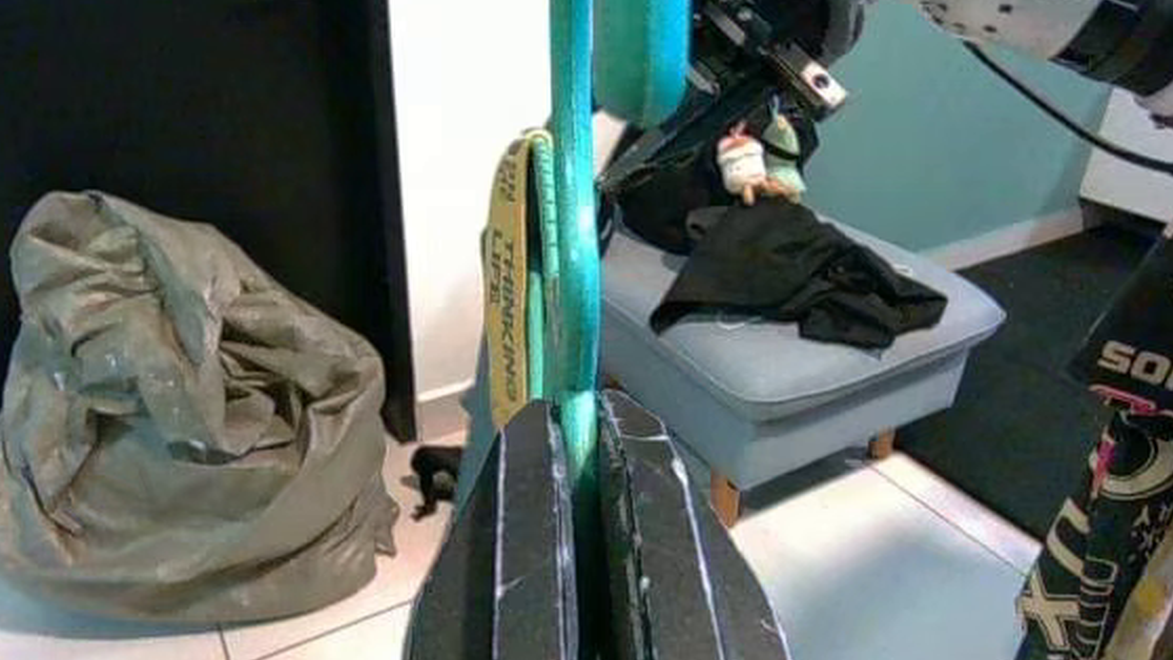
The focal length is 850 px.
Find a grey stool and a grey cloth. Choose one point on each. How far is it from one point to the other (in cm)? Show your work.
Grey stool: at (764, 400), depth ≈ 114.8 cm
Grey cloth: at (179, 459), depth ≈ 99.8 cm
Difference in the image plane ≈ 73.1 cm
Depth difference = 114.8 - 99.8 = 15.0 cm
Distance = √(difference in the image plane² + depth difference²) = √(73.1² + 15.0²) = 74.6 cm
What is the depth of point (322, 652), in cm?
107.8
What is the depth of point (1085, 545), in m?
0.702
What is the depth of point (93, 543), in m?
1.010
